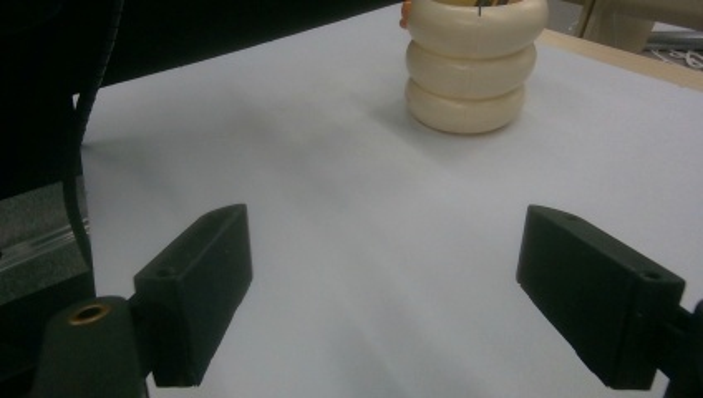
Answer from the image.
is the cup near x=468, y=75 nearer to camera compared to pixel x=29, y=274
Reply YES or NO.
YES
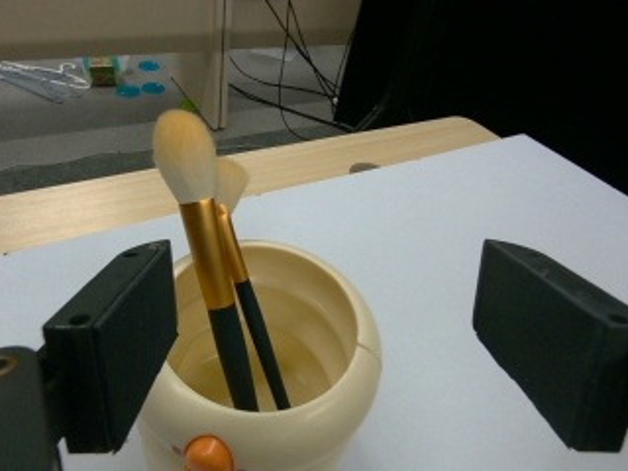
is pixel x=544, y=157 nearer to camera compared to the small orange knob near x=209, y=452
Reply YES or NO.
NO
